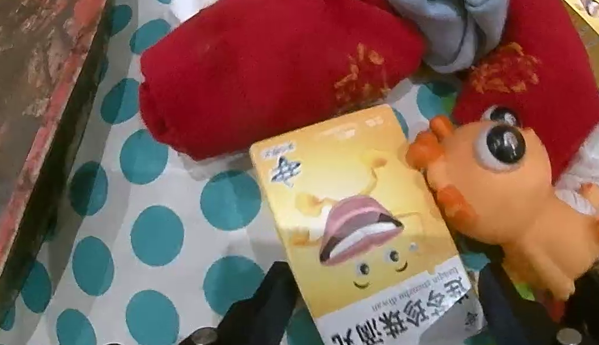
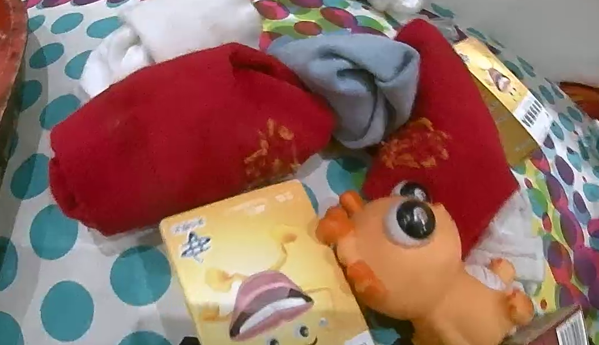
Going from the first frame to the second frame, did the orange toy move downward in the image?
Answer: yes
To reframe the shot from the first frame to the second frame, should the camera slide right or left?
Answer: right
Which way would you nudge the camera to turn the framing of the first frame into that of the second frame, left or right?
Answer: right
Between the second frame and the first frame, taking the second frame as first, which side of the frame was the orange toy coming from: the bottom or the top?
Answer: the bottom
